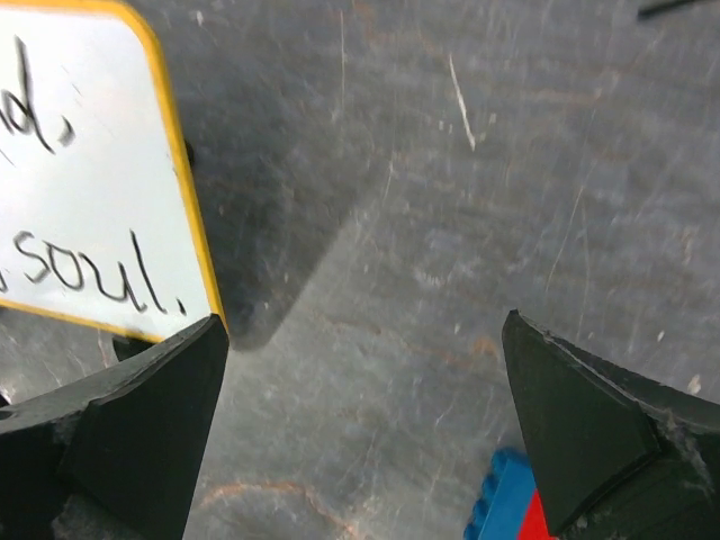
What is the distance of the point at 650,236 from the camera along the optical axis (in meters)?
0.296

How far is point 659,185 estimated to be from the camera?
0.298m

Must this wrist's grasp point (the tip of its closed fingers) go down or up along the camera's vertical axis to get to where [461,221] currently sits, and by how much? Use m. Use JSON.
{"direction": "up", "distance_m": 0.050}

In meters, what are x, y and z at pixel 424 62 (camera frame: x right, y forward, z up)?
(0.045, 0.339, 0.145)

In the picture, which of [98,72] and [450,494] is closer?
[98,72]

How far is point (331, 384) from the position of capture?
329mm

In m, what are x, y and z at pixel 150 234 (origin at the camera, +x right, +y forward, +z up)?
(-0.117, 0.273, 0.020)

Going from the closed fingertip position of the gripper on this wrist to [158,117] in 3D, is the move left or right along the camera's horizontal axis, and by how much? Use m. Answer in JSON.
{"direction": "left", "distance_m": 0.094}

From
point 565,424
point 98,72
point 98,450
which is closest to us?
point 98,450

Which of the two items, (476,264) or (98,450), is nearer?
(98,450)

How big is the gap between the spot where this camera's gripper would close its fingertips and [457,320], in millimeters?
178

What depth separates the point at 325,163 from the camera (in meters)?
0.346

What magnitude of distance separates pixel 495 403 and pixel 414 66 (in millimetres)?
234

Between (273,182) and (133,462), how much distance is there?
0.280m

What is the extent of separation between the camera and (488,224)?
31.7cm

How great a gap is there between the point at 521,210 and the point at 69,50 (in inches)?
10.25

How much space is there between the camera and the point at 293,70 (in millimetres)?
360

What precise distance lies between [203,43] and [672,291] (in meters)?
0.375

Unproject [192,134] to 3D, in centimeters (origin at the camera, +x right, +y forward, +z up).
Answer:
(-12.7, 37.2, 10.3)

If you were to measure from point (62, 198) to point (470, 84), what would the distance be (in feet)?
0.866

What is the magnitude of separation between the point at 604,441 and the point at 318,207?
11.02 inches

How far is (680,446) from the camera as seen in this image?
63 millimetres

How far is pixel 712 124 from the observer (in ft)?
0.968

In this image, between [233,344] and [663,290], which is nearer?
[663,290]

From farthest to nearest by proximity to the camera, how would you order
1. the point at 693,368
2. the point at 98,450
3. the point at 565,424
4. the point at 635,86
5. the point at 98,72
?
1. the point at 635,86
2. the point at 693,368
3. the point at 98,72
4. the point at 565,424
5. the point at 98,450

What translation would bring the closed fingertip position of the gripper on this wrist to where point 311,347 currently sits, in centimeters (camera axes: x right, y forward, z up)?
(-3.5, 18.5, -3.6)

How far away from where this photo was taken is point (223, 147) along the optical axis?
0.365 metres
